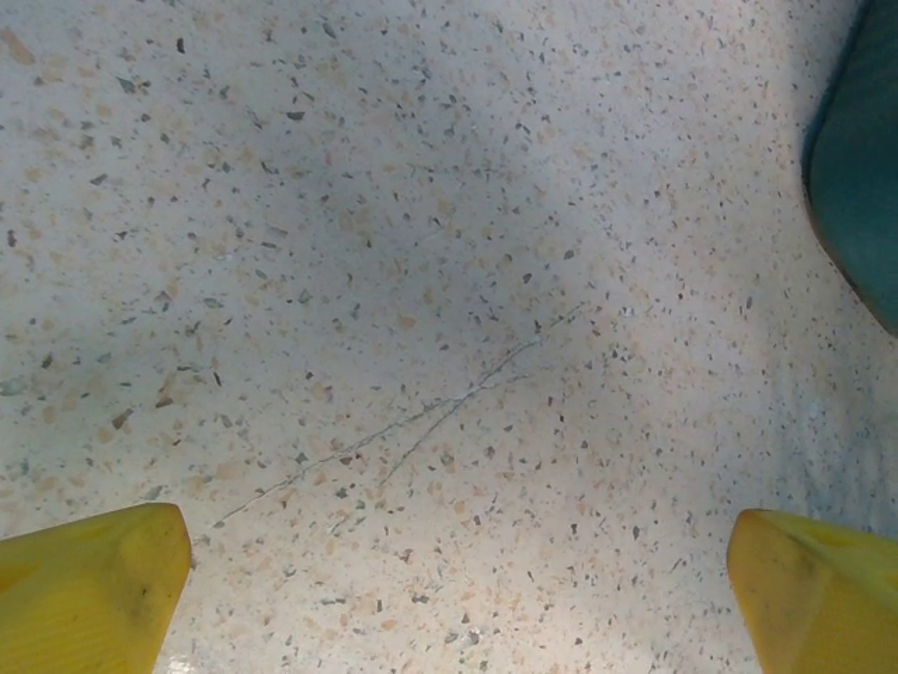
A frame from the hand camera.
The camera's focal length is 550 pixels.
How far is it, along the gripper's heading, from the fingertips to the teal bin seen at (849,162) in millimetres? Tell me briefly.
About 163 mm, forward only.
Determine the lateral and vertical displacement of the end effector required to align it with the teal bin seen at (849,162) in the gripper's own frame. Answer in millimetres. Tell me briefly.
Go 158 mm right and 36 mm up.
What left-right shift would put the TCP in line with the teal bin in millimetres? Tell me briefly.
My estimate is 158 mm right.
